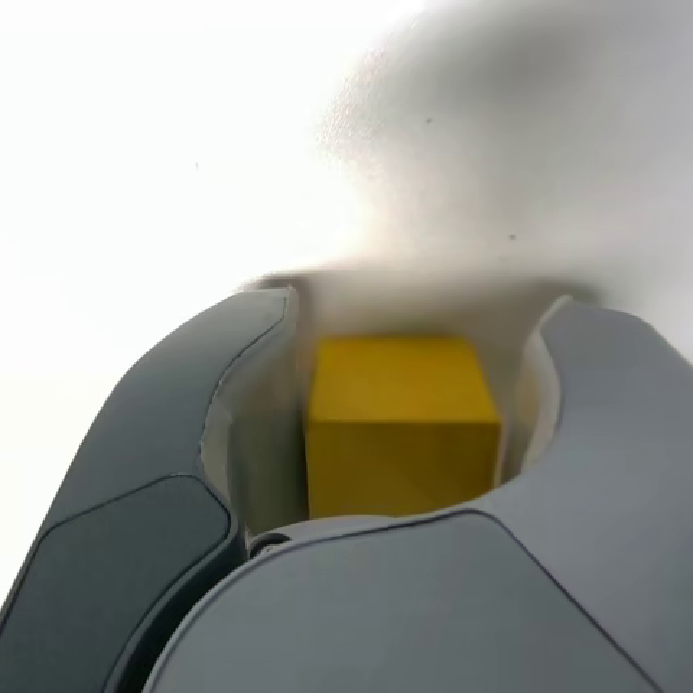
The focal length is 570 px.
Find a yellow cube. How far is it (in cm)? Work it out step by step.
Pixel: (403, 432)
Endpoints: (308, 428), (500, 422)
Apparent size = sqrt((500 - 308)^2 + (428 - 422)^2) = 192 px
True size: about 3.8 cm
Depth = focal length * true size / apparent size = 570 * 3.8 / 192 = 11.3 cm
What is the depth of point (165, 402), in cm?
8.9
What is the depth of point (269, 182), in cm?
13.4
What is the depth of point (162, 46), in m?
0.12
